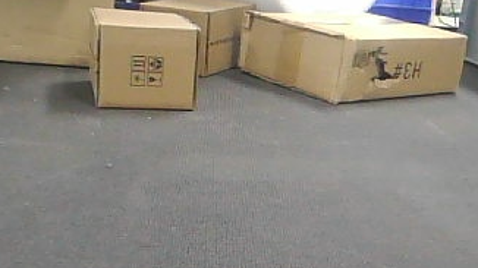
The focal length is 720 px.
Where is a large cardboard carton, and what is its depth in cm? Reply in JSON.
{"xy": [145, 51], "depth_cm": 79.7}
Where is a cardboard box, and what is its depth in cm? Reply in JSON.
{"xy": [337, 59], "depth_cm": 91.5}
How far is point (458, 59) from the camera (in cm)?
102.5
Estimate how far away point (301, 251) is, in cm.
50.4
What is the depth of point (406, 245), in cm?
52.7
